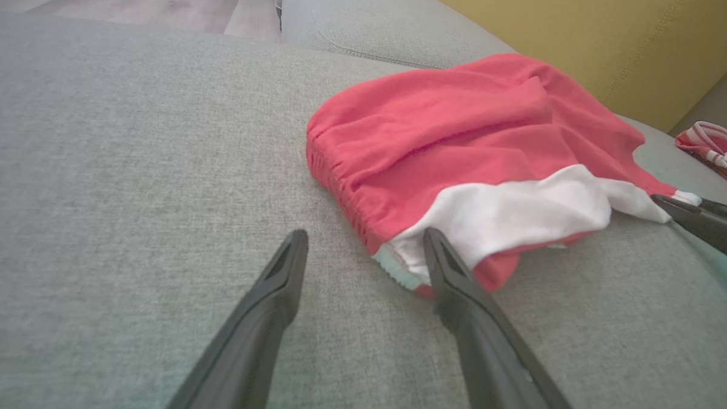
Seen from the camera, the spot at (334, 373) lies at a depth of 3.5 inches.
Of the garment near (461, 164) and the spot at (254, 148), the one in front from the camera's view is the garment near (461, 164).
Ranking the spot at (672, 68) and the spot at (274, 402) by depth, the farther comes out as the spot at (672, 68).
The distance from the camera to the spot at (544, 287) is 5.1 inches.
From the look of it, the spot at (77, 402) is 2.7 inches from the camera.
The camera is separated from the spot at (272, 307) by 2.9 inches.
